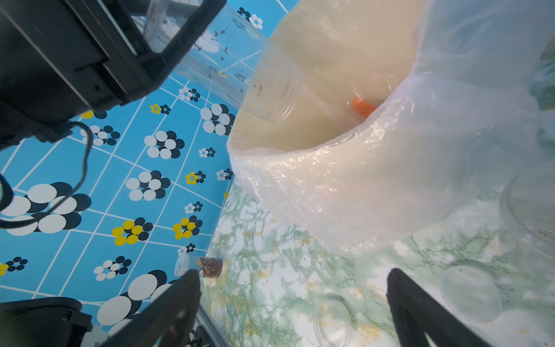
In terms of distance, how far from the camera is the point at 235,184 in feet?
2.38

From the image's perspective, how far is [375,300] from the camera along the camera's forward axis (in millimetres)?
298

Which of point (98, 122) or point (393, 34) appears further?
point (98, 122)

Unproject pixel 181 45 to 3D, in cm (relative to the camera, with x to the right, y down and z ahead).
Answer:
(-7.1, -7.6, 12.7)

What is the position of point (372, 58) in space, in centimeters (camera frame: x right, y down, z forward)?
(11.0, -13.7, 25.6)

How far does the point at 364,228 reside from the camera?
14.0cm

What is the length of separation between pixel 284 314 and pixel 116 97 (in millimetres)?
425

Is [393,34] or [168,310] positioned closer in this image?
[168,310]

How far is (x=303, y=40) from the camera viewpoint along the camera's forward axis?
267 mm

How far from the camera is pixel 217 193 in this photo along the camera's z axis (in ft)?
2.67

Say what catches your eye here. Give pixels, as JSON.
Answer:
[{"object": "empty clear jar", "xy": [529, 204]}]

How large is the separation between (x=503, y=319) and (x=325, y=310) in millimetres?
226

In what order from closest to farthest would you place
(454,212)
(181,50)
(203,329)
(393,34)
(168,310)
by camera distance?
(168,310) < (181,50) < (393,34) < (454,212) < (203,329)

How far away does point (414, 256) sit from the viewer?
0.936 ft

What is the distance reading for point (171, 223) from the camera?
2.320 feet

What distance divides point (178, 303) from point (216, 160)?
0.77m

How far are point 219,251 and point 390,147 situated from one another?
654 millimetres

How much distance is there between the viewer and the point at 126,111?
0.61 metres
